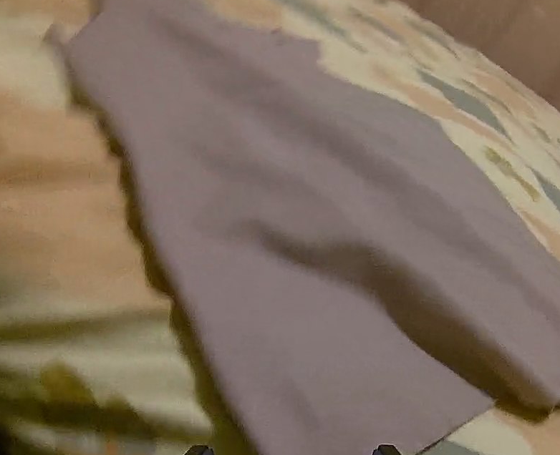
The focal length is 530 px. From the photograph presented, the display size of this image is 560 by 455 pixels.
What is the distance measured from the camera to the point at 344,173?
32.9 centimetres

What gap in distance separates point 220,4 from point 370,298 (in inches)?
19.72

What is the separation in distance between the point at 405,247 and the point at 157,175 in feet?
0.451

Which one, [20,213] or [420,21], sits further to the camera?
[420,21]

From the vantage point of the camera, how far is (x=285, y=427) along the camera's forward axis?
177mm

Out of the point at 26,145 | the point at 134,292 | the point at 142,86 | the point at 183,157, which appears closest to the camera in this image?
the point at 134,292

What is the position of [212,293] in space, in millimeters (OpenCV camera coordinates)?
(-27, 26, 211)

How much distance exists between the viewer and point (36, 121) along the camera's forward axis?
0.255 metres

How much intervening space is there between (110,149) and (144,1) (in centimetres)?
25.7

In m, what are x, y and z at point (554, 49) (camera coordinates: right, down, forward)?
(1.082, -0.775, 1.872)

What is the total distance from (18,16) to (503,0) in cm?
208.0

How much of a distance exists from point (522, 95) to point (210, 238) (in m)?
1.310

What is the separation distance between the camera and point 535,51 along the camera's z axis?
192.1 centimetres

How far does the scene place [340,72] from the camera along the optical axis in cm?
62.1

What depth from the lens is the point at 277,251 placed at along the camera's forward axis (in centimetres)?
25.4

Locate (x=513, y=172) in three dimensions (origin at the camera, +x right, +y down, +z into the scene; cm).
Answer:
(28.2, -7.7, 60.5)

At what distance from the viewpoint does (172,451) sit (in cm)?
16.8

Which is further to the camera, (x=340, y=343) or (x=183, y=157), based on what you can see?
(x=183, y=157)

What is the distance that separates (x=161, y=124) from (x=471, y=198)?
0.250 meters

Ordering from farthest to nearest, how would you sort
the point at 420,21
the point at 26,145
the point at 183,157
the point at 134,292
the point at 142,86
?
the point at 420,21 > the point at 142,86 > the point at 183,157 > the point at 26,145 > the point at 134,292

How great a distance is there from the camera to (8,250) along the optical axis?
19.5cm

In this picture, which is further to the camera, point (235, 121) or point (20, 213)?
point (235, 121)

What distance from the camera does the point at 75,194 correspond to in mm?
226
